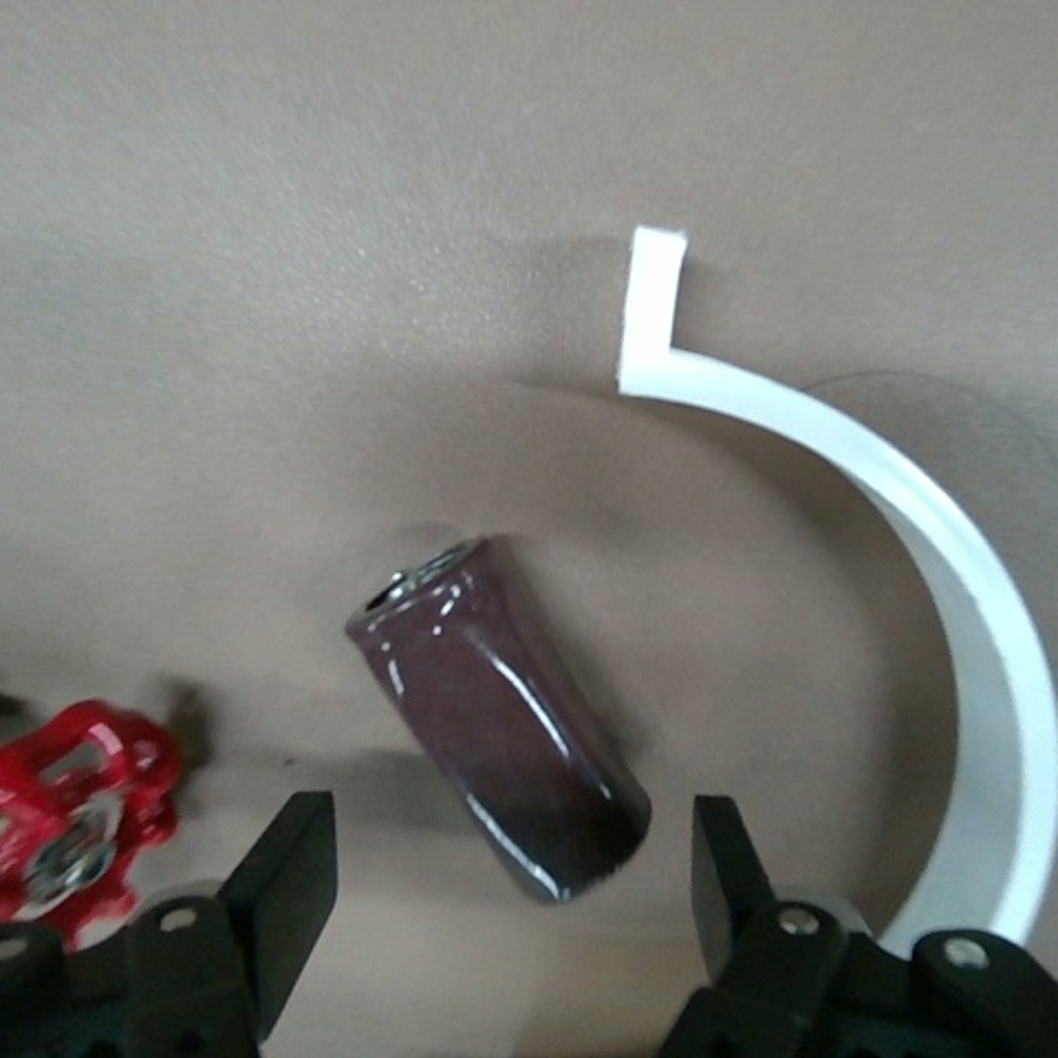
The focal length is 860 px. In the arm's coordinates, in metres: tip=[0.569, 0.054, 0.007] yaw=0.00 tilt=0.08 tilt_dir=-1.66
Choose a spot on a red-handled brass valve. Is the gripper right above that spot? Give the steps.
Red-handled brass valve: pixel (18, 805)
Where the gripper would land: (511, 861)
Gap right in the picture ≈ -0.074 m
Gap up in the picture ≈ 0.027 m
Picture right, in the arm's axes = (cos(yaw), sin(yaw)) = (cos(0.00), sin(0.00)) = (1.000, 0.000)
Picture up, in the arm's axes = (-sin(yaw), cos(yaw)) = (0.000, 1.000)
Move = gap right × picture right + gap up × picture up = -0.074 × (1.000, 0.000) + 0.027 × (0.000, 1.000) = (-0.074, 0.027) m
Target = tip + move = (0.569, 0.054) + (-0.074, 0.027) = (0.495, 0.081) m
Length of the move = √((-0.074)² + 0.027²) = 0.079 m
Lined up (within 0.02 m)? 0.079 ≥ 0.02, so no
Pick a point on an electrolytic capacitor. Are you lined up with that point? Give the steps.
Electrolytic capacitor: pixel (501, 719)
Where the gripper would land: (511, 861)
Gap right in the picture ≈ 0.001 m
Gap up in the picture ≈ 0.035 m
Picture right, in the arm's axes = (cos(yaw), sin(yaw)) = (cos(0.00), sin(0.00)) = (1.000, 0.000)
Picture up, in the arm's axes = (-sin(yaw), cos(yaw)) = (0.000, 1.000)
Move = gap right × picture right + gap up × picture up = 0.001 × (1.000, 0.000) + 0.035 × (0.000, 1.000) = (0.001, 0.035) m
Target = tip + move = (0.569, 0.054) + (0.001, 0.035) = (0.570, 0.089) m
Length of the move = √(0.001² + 0.035²) = 0.035 m
Lined up (within 0.02 m)? 0.035 ≥ 0.02, so no
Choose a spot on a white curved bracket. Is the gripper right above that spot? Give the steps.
White curved bracket: pixel (955, 596)
Where the gripper would land: (511, 861)
Gap right in the picture ≈ 0.080 m
Gap up in the picture ≈ 0.052 m
Picture right, in the arm's axes = (cos(yaw), sin(yaw)) = (cos(0.00), sin(0.00)) = (1.000, 0.000)
Picture up, in the arm's axes = (-sin(yaw), cos(yaw)) = (0.000, 1.000)
Move = gap right × picture right + gap up × picture up = 0.080 × (1.000, 0.000) + 0.052 × (0.000, 1.000) = (0.080, 0.052) m
Target = tip + move = (0.569, 0.054) + (0.080, 0.052) = (0.649, 0.106) m
Length of the move = √(0.080² + 0.052²) = 0.095 m
Lined up (within 0.02 m)? 0.095 ≥ 0.02, so no
